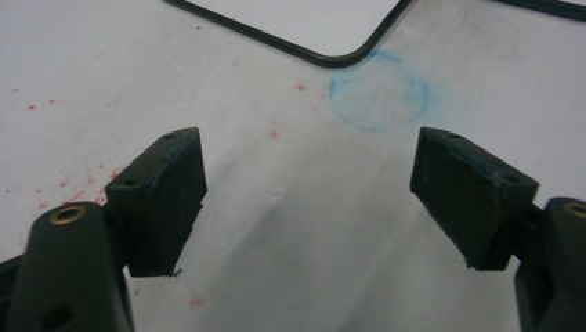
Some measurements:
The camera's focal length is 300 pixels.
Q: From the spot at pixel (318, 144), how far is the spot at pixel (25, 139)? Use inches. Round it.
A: They're about 6 in apart.
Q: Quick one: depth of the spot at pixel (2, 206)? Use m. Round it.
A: Its depth is about 0.14 m.
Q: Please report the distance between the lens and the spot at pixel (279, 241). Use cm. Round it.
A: Close to 11 cm.
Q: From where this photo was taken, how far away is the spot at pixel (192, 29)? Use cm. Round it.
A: It's about 18 cm away.
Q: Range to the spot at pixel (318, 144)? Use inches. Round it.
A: Close to 5 in.
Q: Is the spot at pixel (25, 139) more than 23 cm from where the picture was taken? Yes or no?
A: no
